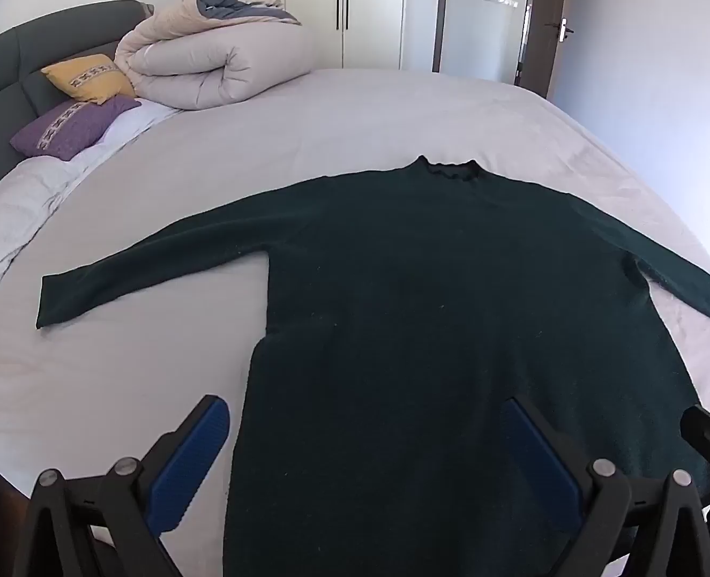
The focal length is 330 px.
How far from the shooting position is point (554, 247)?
1.251 ft

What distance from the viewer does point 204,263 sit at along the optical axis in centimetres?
38.8

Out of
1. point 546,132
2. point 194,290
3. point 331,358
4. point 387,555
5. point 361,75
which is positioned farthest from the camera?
point 361,75

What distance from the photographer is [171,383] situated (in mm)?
285

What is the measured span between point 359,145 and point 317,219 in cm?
30.5

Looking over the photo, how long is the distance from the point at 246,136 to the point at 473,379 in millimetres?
741

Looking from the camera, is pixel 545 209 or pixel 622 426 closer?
pixel 622 426

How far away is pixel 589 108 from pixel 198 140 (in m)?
2.12

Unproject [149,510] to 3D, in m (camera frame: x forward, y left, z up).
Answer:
(0.049, 0.046, -0.048)

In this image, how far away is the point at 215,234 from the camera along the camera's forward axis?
397 mm

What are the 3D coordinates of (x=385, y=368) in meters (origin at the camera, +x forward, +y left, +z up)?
(0.264, -0.025, -0.066)

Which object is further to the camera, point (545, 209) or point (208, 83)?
point (208, 83)

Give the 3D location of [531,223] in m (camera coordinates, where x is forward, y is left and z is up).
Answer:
(0.415, -0.252, 0.096)

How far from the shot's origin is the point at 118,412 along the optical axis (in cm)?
25.7

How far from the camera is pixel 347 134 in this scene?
67.7 centimetres

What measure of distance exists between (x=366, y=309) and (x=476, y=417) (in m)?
0.14

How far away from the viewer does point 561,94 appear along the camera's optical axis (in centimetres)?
160.3

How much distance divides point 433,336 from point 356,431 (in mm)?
111

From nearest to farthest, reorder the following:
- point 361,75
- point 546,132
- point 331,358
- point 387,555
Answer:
point 387,555
point 331,358
point 546,132
point 361,75

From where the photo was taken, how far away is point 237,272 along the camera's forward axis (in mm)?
390

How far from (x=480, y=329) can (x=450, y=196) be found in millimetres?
238

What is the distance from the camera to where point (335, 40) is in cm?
189.2

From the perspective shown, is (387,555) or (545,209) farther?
(545,209)
